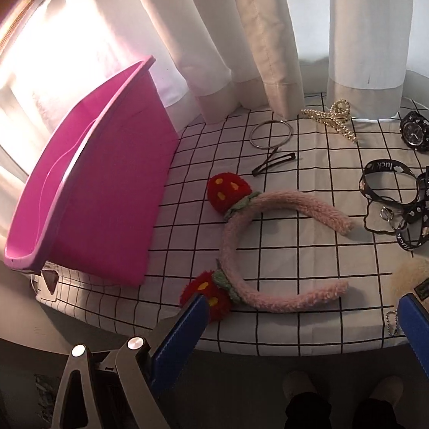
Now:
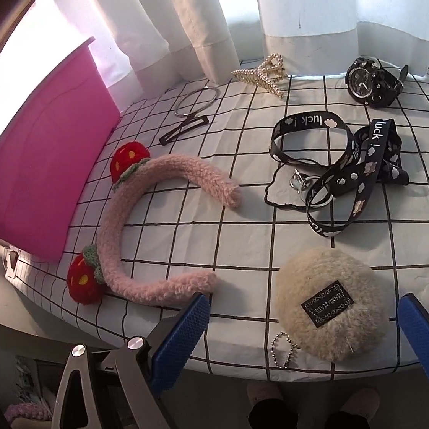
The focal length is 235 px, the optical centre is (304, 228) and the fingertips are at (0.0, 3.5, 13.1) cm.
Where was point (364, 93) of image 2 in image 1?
[415, 142]
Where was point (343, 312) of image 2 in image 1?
out of view
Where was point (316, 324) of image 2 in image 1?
[423, 300]
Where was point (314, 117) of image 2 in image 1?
[386, 163]
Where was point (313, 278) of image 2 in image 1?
[419, 274]
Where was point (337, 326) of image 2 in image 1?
out of view
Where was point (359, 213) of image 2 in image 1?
[427, 235]
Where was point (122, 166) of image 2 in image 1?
[229, 197]
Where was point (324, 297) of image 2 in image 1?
[425, 285]
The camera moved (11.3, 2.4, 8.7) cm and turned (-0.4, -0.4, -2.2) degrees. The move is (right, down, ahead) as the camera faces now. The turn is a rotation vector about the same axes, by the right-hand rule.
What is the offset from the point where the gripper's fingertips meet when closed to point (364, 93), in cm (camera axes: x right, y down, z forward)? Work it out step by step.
Match in image 1: (415, 142)
Lens distortion: too large to triangulate
Depth by eye ≈ 23.4 cm
Right of the camera ≈ 7.0 cm
Down from the camera ≈ -15.5 cm
Offset = (right, down, depth) − fingertips = (7.0, -15.5, 23.4) − (0.0, 3.5, 13.1) = (7.0, -19.0, 10.3) cm
Between the fingers? no
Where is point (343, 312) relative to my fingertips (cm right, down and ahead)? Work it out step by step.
Match in image 1: out of view, so can't triangulate
Depth by eye ≈ 12.0 cm
Right of the camera ≈ 2.1 cm
Down from the camera ≈ 4.5 cm
Offset = (right, down, depth) − fingertips = (2.1, 4.5, 12.0) − (0.0, 3.5, 13.1) = (2.1, 1.0, -1.1) cm
Between the fingers? maybe
